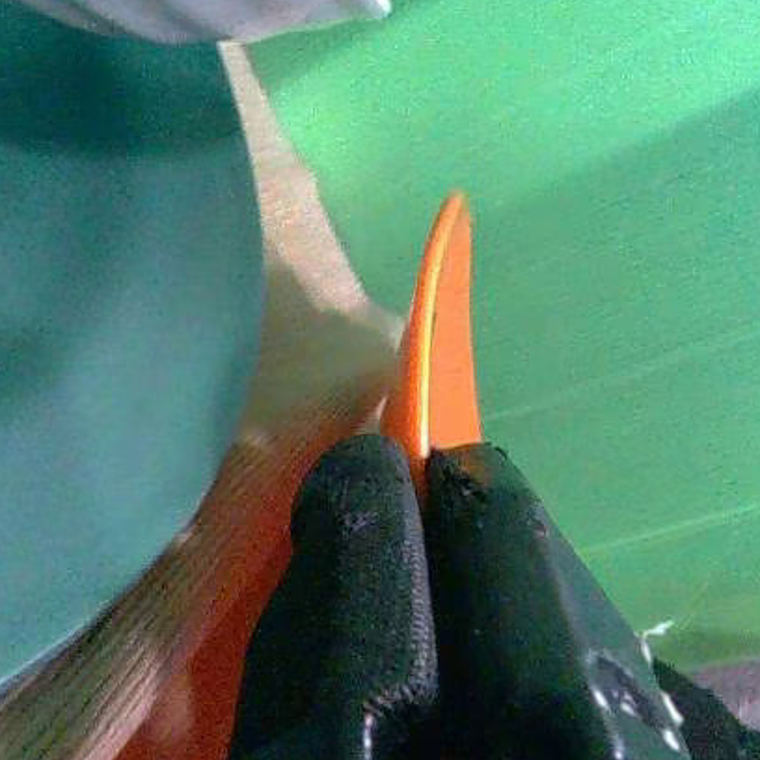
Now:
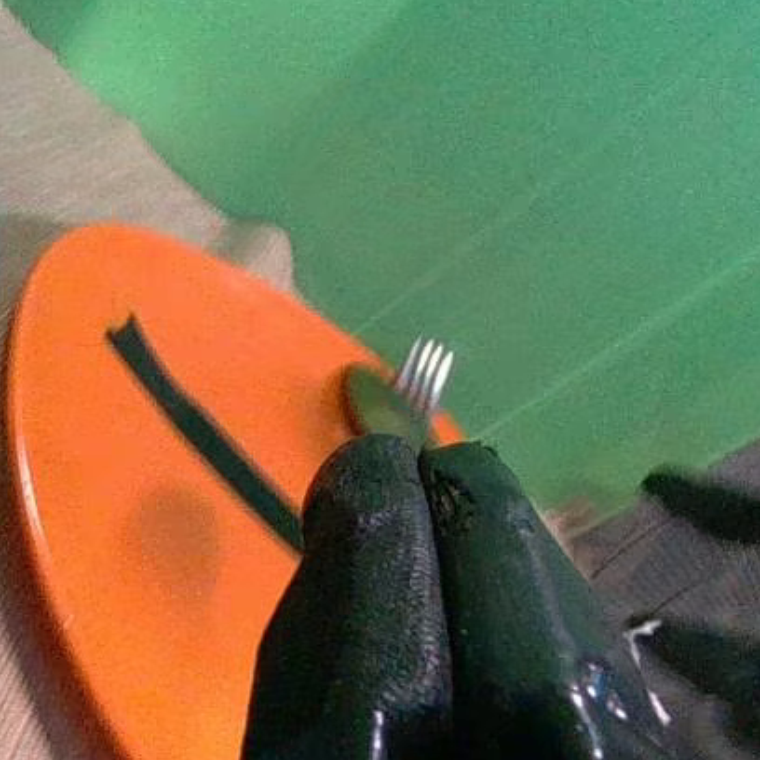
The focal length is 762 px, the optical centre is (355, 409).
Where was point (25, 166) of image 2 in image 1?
hidden
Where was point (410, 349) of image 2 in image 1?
hidden
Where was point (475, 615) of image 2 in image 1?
on the gripper
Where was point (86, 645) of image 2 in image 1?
hidden
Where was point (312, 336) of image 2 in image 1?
hidden
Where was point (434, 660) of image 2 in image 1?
on the gripper
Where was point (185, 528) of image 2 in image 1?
hidden
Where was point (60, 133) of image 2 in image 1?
[263, 159]
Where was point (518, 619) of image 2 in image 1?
on the gripper
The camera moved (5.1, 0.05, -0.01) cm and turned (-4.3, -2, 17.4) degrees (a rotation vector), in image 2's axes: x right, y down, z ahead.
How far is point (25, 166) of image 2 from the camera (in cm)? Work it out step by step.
Same point in image 1: hidden, so can't triangulate
Depth ≈ 23.5 cm
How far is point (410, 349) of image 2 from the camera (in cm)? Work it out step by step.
Same point in image 1: hidden, so can't triangulate
Depth ≈ 34.7 cm
